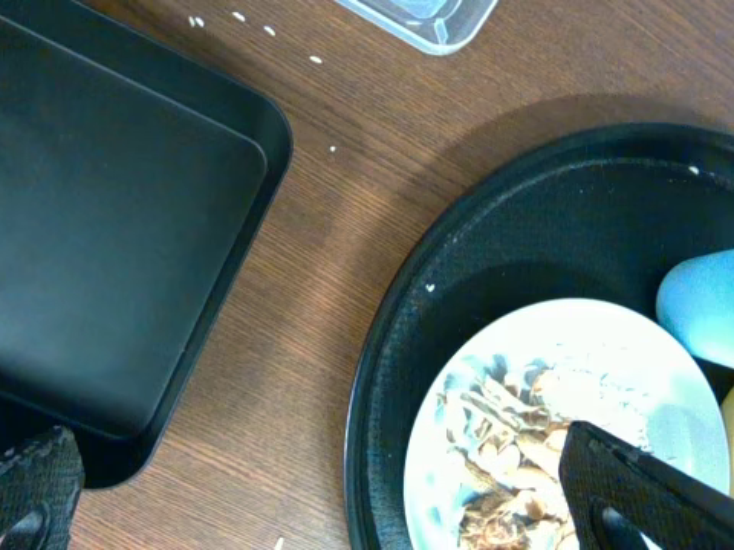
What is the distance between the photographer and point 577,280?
297mm

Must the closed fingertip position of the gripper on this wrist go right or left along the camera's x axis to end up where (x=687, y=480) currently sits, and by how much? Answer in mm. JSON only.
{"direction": "right", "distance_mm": 54}

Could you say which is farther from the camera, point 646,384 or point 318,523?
point 646,384

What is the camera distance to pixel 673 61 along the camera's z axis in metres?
0.320

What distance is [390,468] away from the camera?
26.3 centimetres

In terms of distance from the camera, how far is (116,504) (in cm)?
23.6

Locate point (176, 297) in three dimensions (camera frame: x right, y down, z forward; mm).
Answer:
(-97, 11, 244)

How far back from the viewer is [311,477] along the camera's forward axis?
25.9 cm

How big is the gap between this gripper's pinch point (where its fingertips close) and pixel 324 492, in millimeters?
185

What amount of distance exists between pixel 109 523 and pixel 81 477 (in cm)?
18.1

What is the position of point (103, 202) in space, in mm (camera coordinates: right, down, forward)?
(-132, -36, 238)

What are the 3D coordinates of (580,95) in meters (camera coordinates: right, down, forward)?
(0.126, -0.106, 0.304)

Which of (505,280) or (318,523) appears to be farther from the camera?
(505,280)

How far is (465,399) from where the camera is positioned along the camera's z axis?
26.8cm

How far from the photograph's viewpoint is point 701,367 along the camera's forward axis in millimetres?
311

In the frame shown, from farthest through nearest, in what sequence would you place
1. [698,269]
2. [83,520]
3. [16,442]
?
[698,269] → [83,520] → [16,442]

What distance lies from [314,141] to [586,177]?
0.160 m

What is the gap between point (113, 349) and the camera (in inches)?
9.30

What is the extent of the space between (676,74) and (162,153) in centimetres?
31.0

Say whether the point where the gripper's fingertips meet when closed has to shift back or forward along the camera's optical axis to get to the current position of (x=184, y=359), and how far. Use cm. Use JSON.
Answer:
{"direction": "forward", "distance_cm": 14.4}

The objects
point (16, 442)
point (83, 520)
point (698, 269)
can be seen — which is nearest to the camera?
point (16, 442)

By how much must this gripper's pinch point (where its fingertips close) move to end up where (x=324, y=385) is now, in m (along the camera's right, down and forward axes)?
(-0.014, 0.025, 0.168)

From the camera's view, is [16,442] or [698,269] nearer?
[16,442]

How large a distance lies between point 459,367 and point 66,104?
0.795 feet

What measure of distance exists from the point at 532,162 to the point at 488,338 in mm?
100

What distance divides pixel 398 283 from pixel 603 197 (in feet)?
0.459

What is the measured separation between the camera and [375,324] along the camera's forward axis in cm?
25.0
